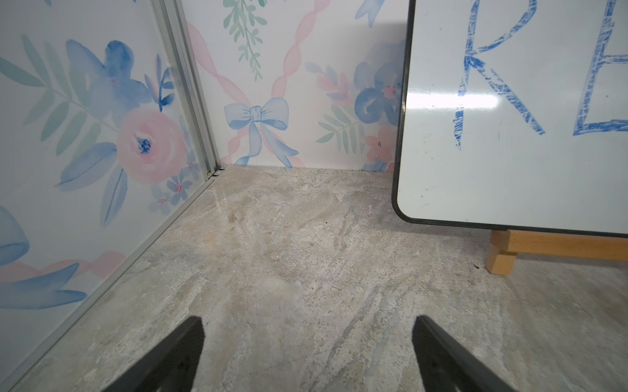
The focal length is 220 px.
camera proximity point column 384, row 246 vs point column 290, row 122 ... point column 384, row 246
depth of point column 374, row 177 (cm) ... 43.1
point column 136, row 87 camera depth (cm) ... 33.2
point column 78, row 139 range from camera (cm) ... 26.0
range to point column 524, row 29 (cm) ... 20.5
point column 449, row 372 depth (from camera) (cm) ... 7.2
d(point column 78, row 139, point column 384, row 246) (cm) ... 39.2
